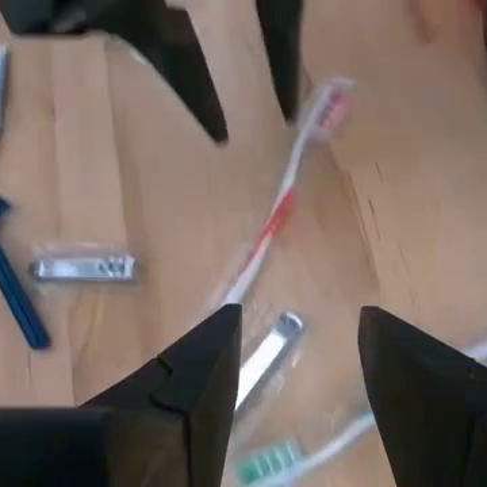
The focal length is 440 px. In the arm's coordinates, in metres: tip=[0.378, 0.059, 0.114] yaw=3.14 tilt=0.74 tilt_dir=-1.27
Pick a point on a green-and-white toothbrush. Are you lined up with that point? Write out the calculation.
Green-and-white toothbrush: pixel (269, 463)
Spot straight below the gripper: (353, 363)
Offset right in the image ≈ -0.043 m
Offset up in the image ≈ -0.046 m
Image right, in the arm's axes = (cos(yaw), sin(yaw)) = (cos(3.14), sin(3.14)) = (-1.000, 0.002)
Image up, in the arm's axes = (-sin(yaw), cos(yaw)) = (-0.002, -1.000)
Move = offset right × image right + offset up × image up = -0.043 × (-1.000, 0.002) + (-0.046) × (-0.002, -1.000) = (0.043, 0.046) m
Goal = tip + move = (0.378, 0.059) + (0.043, 0.046) = (0.421, 0.105) m
Length of the move = √(0.043² + 0.046²) = 0.063 m
Lined up (within 0.02 m)? 0.063 ≥ 0.02, so no
